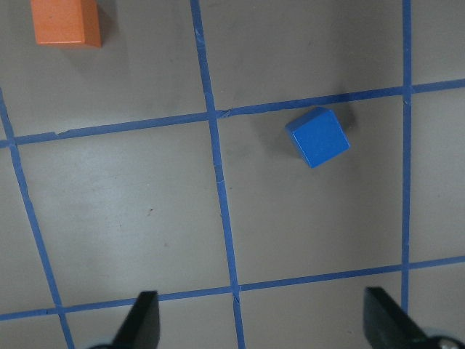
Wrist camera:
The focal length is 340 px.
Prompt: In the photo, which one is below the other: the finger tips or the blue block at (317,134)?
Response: The finger tips.

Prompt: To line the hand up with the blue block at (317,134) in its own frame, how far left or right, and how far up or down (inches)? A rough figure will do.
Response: Right 3 in and up 3 in.

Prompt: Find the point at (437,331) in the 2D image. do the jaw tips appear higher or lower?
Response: Higher.

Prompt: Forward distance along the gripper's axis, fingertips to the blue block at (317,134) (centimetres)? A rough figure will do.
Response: 21 cm.

